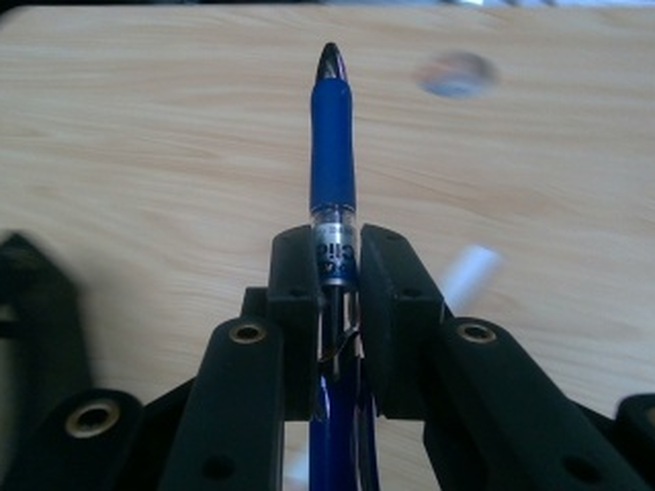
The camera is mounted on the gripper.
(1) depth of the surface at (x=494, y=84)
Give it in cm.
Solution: about 30.2 centimeters
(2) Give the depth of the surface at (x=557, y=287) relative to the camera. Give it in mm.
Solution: about 220 millimeters
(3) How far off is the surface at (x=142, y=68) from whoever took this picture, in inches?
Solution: about 15.5 inches
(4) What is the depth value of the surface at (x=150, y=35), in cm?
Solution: about 42.5 centimeters
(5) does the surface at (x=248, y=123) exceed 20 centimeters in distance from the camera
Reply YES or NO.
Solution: YES
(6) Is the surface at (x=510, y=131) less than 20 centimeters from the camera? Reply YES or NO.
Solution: NO
